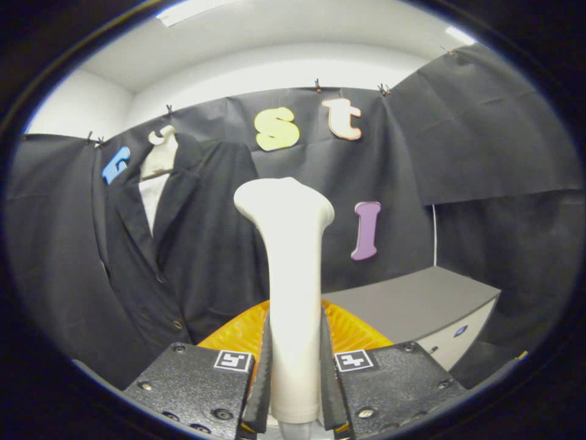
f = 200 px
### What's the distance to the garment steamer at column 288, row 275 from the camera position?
It's 118 mm away.

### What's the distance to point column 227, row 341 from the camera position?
It's 77 mm away.

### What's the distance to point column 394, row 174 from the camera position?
It's 633 mm away.

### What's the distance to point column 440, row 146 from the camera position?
It's 468 mm away.

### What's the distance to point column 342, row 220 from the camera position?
It's 631 mm away.

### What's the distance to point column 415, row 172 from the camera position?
It's 620 mm away.

